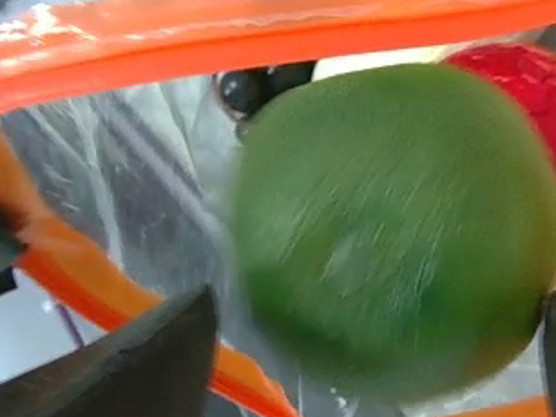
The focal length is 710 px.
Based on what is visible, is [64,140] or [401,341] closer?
[401,341]

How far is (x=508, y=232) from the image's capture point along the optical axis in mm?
125

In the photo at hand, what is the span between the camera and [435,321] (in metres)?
0.125

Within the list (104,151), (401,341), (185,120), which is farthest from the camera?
(104,151)

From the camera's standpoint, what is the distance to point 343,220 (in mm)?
128

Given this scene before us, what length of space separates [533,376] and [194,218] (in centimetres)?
21.5

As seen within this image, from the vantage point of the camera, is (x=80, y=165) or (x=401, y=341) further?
(x=80, y=165)

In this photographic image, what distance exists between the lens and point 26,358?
2.070 ft

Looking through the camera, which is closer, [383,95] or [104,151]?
[383,95]

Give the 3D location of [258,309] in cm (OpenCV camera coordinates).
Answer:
(-0.3, 1.9, 13.9)

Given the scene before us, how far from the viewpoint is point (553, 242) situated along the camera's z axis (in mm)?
131

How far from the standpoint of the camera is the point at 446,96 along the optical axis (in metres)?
0.133

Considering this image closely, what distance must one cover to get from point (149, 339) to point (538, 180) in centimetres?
7.6

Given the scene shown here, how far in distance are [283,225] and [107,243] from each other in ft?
1.159

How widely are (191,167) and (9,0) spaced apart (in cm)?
19.7

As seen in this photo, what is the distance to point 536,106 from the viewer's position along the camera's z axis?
0.626 ft

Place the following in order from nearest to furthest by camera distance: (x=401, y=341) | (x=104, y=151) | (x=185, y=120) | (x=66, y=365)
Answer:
(x=66, y=365), (x=401, y=341), (x=185, y=120), (x=104, y=151)

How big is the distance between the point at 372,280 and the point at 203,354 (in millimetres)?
41

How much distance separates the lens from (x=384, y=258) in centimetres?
12.6

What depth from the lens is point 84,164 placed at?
46.4 centimetres

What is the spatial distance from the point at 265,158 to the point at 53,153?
357 millimetres

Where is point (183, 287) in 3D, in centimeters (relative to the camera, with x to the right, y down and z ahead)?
(-5.5, 4.8, 44.4)

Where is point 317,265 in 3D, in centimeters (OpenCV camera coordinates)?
(0.7, 1.0, 13.0)
